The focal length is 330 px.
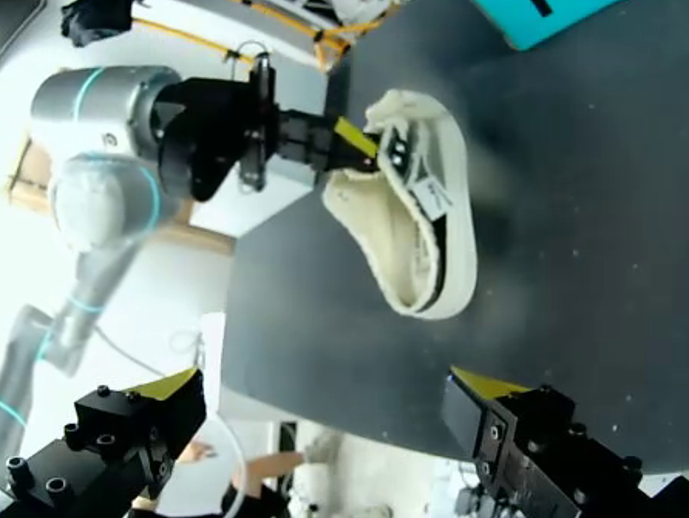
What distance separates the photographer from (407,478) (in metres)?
1.029

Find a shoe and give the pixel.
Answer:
(456,237)

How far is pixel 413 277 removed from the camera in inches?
11.48

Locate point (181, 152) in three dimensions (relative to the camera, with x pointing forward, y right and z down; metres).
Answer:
(0.191, -0.108, -0.072)

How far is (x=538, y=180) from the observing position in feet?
0.773

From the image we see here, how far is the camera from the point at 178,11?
1.474 meters

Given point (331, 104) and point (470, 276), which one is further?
point (331, 104)

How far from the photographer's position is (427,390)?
28.1 cm

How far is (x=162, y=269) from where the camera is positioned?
1433 mm

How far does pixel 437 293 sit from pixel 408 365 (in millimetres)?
94

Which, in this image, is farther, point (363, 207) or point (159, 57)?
point (159, 57)

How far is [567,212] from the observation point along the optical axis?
0.210 metres

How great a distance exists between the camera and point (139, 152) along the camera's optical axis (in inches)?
9.61

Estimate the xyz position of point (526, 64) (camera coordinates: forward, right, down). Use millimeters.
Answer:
(254, 188, -198)

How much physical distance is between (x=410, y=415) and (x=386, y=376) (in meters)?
0.051

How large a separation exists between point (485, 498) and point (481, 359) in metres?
0.779

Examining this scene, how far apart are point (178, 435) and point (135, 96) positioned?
0.856 ft
